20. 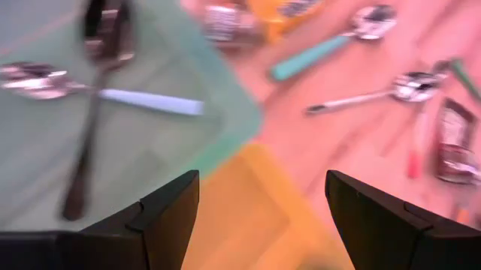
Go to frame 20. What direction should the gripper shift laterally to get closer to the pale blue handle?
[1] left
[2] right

1

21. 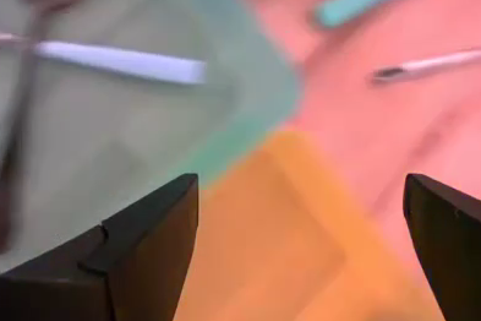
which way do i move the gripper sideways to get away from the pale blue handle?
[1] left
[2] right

2

